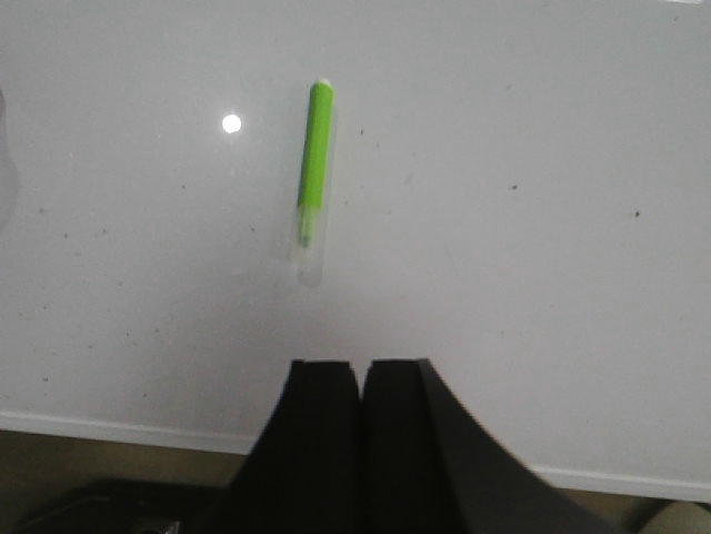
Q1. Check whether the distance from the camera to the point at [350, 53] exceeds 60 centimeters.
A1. nope

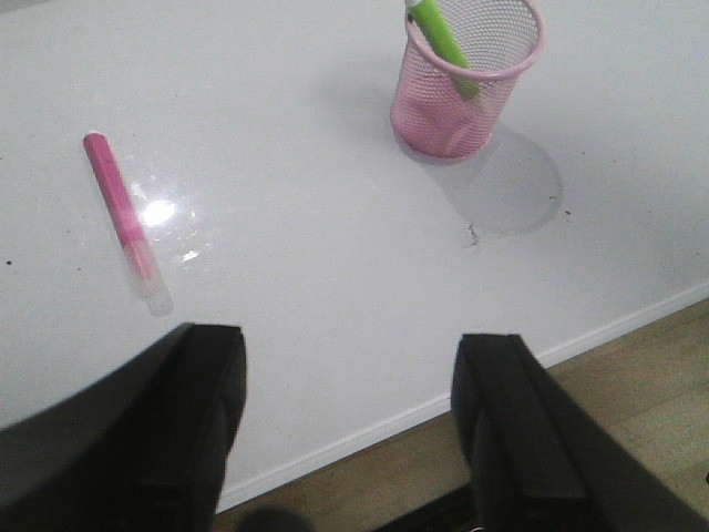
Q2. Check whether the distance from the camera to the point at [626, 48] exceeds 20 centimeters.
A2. yep

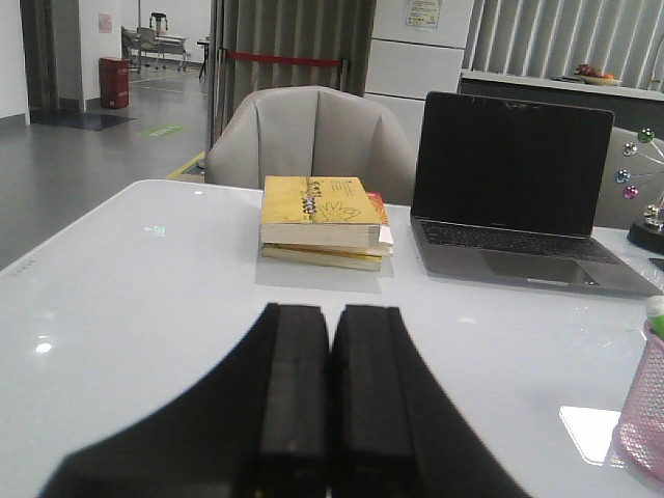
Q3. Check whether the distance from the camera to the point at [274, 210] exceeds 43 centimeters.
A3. yep

